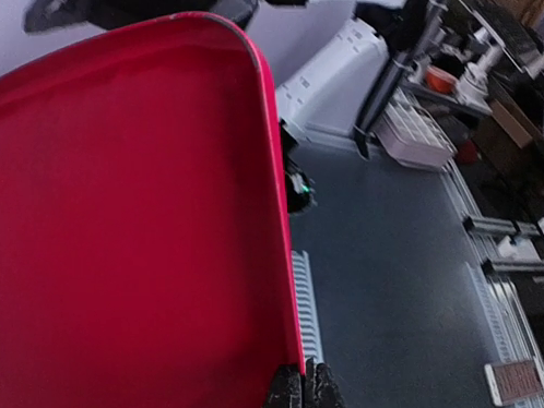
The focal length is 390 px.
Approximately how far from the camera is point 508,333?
593mm

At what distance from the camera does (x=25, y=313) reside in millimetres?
123

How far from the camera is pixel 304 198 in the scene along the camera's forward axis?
0.67 meters

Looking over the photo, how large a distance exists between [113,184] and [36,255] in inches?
1.74

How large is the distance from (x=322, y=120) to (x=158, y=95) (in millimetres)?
726

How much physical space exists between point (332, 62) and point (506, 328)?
1.839ft

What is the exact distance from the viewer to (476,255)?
70.9 cm

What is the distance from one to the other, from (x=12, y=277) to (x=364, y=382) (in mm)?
461

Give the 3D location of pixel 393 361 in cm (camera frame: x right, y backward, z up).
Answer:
(17.1, -50.3, -22.7)

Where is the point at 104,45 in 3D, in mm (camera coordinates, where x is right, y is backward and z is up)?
(-56, -111, 51)

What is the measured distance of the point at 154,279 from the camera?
0.351 ft

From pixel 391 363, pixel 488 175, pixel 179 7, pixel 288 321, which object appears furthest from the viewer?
pixel 488 175

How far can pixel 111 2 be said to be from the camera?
22.1cm

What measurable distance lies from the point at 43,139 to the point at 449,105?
1.29 meters

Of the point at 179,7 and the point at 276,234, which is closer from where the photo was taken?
the point at 276,234

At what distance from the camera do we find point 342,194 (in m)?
0.71

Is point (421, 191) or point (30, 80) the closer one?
point (30, 80)

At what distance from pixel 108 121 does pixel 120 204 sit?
2.7cm

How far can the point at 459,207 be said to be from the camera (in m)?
0.80

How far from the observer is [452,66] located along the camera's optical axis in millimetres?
1174

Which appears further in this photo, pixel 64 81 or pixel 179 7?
pixel 179 7

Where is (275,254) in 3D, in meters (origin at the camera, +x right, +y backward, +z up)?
(0.001, -0.096, -0.013)

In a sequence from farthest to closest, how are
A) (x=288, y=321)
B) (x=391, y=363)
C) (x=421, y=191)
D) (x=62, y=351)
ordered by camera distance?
(x=421, y=191)
(x=391, y=363)
(x=62, y=351)
(x=288, y=321)
